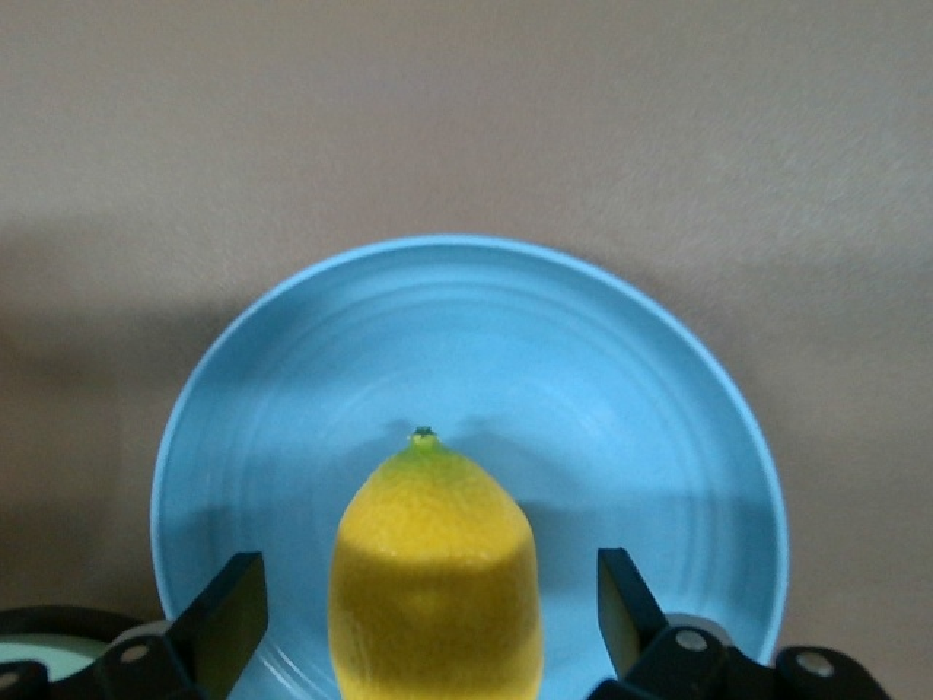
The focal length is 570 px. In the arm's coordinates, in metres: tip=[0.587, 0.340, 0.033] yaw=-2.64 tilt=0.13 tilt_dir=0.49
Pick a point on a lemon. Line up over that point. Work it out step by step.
Lemon: pixel (432, 597)
Where the gripper would land: (432, 557)
Error right in the picture ≈ 0.005 m
Error up in the picture ≈ 0.002 m
Picture right, in the arm's axes = (cos(yaw), sin(yaw)) = (cos(-2.64), sin(-2.64)) = (-0.877, -0.481)
Picture up, in the arm's axes = (-sin(yaw), cos(yaw)) = (0.481, -0.877)
Move = error right × picture right + error up × picture up = 0.005 × (-0.877, -0.481) + 0.002 × (0.481, -0.877) = (-0.003, -0.004) m
New position = tip + move = (0.587, 0.340) + (-0.003, -0.004) = (0.584, 0.336) m
Length of the move = √((-0.003)² + (-0.004)²) = 0.005 m
Lined up before moving (within 0.02 m)? 0.005 < 0.02, so yes
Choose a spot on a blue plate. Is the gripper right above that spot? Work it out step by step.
Blue plate: pixel (543, 365)
Where the gripper would land: (432, 557)
Error right in the picture ≈ 0.032 m
Error up in the picture ≈ 0.053 m
Picture right, in the arm's axes = (cos(yaw), sin(yaw)) = (cos(-2.64), sin(-2.64)) = (-0.877, -0.481)
Picture up, in the arm's axes = (-sin(yaw), cos(yaw)) = (0.481, -0.877)
Move = error right × picture right + error up × picture up = 0.032 × (-0.877, -0.481) + 0.053 × (0.481, -0.877) = (-0.003, -0.062) m
New position = tip + move = (0.587, 0.340) + (-0.003, -0.062) = (0.584, 0.278) m
Length of the move = √((-0.003)² + (-0.062)²) = 0.062 m
Lined up (within 0.02 m)? 0.062 ≥ 0.02, so no
